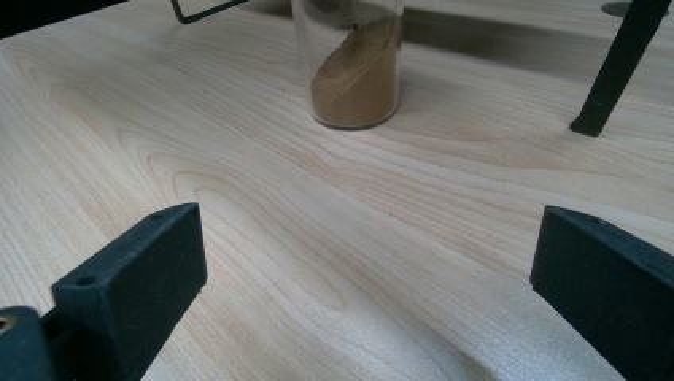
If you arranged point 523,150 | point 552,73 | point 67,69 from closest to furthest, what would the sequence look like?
1. point 523,150
2. point 552,73
3. point 67,69

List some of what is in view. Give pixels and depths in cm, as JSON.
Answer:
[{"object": "shelf leg", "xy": [615, 75], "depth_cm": 14.4}]

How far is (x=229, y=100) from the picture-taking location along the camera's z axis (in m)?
0.219

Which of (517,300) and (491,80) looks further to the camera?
(491,80)

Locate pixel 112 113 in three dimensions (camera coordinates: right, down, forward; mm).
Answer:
(-146, -50, 223)

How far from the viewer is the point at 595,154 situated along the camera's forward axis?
151mm

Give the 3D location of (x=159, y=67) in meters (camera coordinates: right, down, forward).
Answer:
(-0.138, -0.096, 0.268)

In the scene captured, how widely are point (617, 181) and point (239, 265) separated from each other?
154mm

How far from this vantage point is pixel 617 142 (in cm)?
15.5

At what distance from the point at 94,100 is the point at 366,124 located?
7.67 inches

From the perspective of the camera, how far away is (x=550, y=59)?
0.698 feet

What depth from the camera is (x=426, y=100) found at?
0.640ft

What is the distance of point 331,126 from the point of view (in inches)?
7.35

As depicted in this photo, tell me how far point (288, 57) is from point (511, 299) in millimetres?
216

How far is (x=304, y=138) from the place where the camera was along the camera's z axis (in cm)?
18.2

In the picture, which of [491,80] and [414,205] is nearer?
[414,205]

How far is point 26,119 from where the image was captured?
22.9 cm
